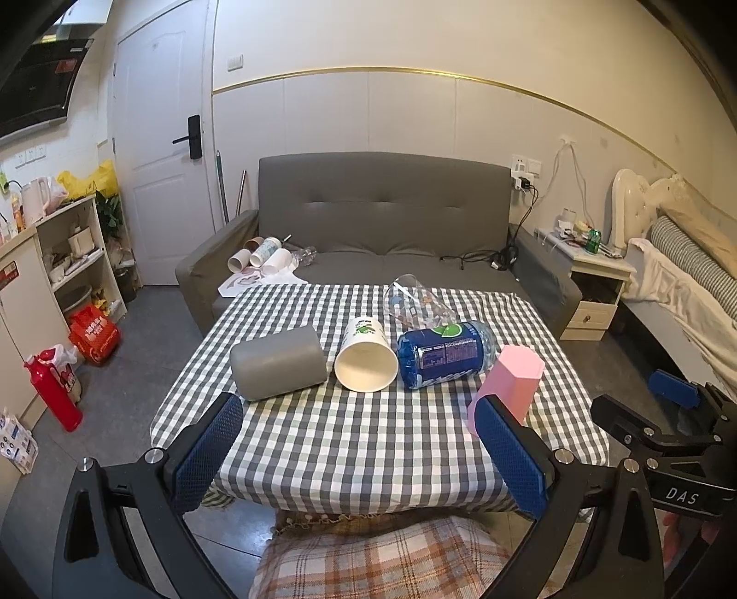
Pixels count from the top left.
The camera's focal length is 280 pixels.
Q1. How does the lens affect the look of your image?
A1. Wide-angle, with curved distortion and dark corners.

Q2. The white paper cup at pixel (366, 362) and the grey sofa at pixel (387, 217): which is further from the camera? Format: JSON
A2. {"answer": "grey sofa"}

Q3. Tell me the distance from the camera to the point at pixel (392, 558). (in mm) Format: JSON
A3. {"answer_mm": 196}

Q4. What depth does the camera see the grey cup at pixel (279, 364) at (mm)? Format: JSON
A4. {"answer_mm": 296}

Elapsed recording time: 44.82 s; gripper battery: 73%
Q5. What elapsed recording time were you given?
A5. 44.82 s

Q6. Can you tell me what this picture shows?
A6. A gripper with blue pads faces a table with a checked cloth holding a few cups and containers, with a grey sofa, a white door and a bedside table behind it.

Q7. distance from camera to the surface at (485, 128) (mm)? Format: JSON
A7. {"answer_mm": 1014}

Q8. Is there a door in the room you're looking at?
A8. Yes, a white one.

